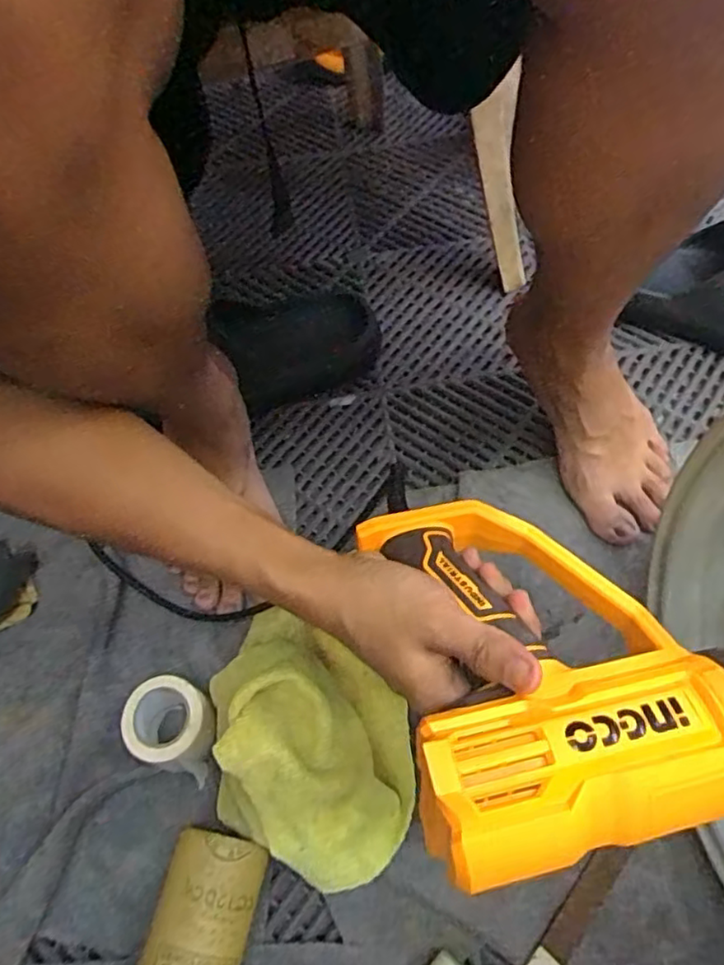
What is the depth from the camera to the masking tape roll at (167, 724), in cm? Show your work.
Edge pixels: (169, 674), (169, 771)
True size across the view ≈ 7.4 cm
Apparent size = 771 - 674 = 97 px
Focal length ≈ 640 px
Depth = focal length * true size / apparent size = 640 * 7.4 / 97 = 48.8 cm
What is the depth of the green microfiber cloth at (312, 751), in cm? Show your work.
Edge pixels: (312, 625), (312, 887)
True size across the view ≈ 18.9 cm
Apparent size = 887 - 625 = 262 px
Depth = focal length * true size / apparent size = 640 * 18.9 / 262 = 46.2 cm
